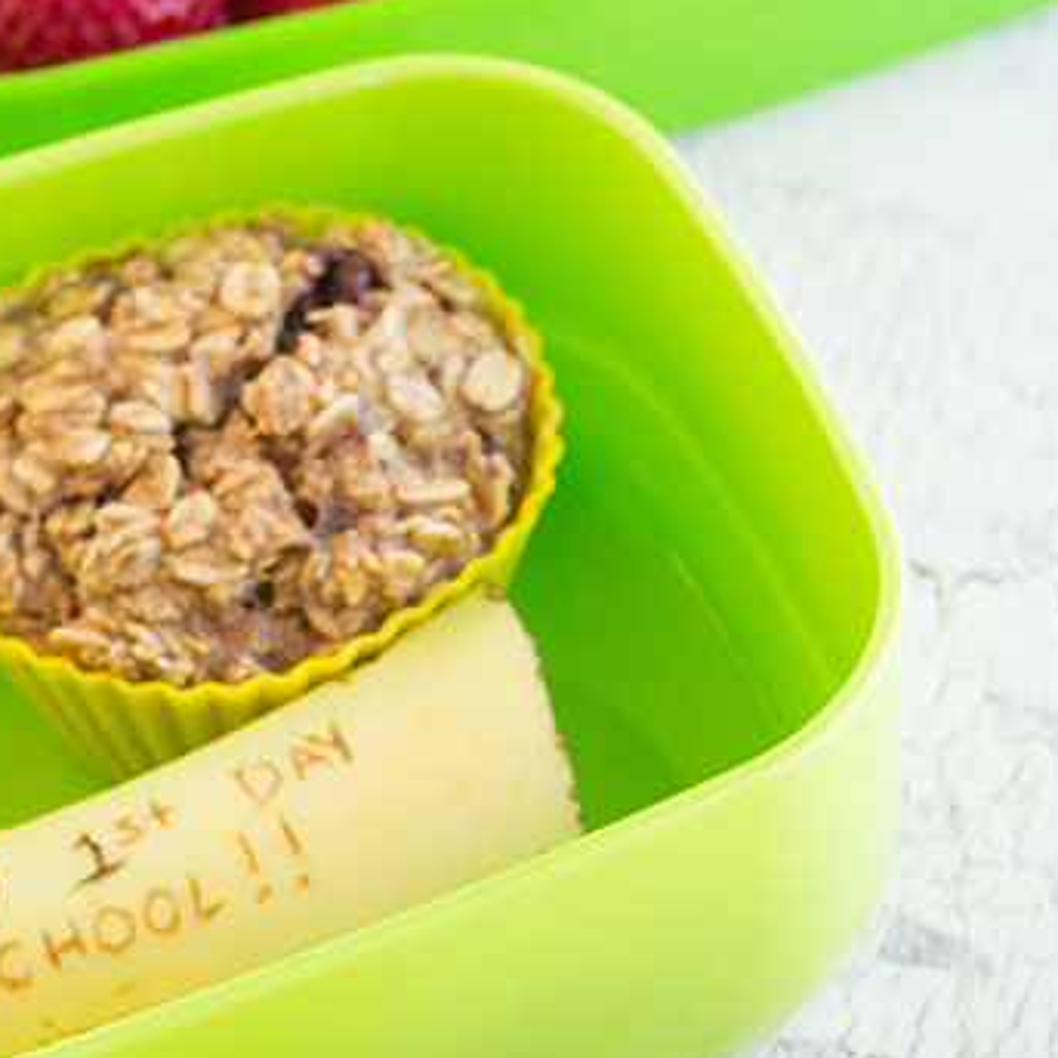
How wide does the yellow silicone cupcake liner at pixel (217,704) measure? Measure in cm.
6.7cm
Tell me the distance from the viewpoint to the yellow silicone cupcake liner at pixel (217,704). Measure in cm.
57.6cm
